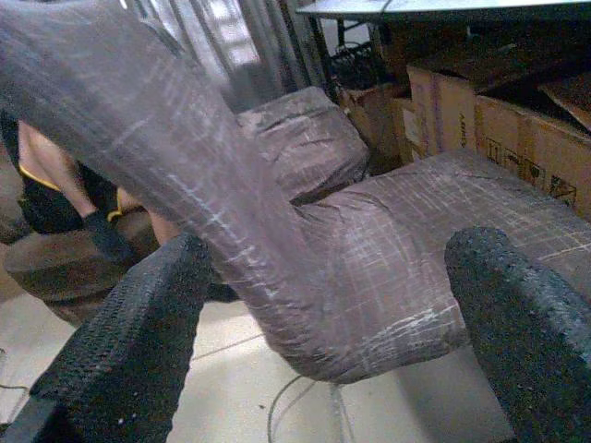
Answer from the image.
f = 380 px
distance from camera to the point at <30, 173>, in inches? Just the number.
45.6
If I'm looking through this camera, how far away is the point at <298, 393>, in inches? Just the number.
36.0
How far are the point at <469, 292> and the point at <298, 393> from each other, in inches? Just the number.
36.2
Figure out whether the point at <142, 399> or the point at <220, 230> is nearer the camera.
point at <142, 399>
